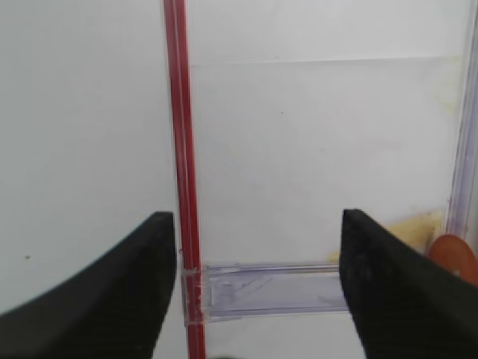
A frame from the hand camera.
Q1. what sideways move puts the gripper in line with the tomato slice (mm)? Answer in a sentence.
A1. Laterally, the tomato slice lies away from the gripper tips by 111 mm to the right.

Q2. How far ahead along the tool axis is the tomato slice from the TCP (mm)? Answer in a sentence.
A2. Along the gripper's pointing direction, the tomato slice lies ahead of the fingertips by 84 mm.

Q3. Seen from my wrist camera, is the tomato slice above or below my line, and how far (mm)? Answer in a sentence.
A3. On the wrist cam picture, the tomato slice is away from where the fingers aim, vertically, by 67 mm down.

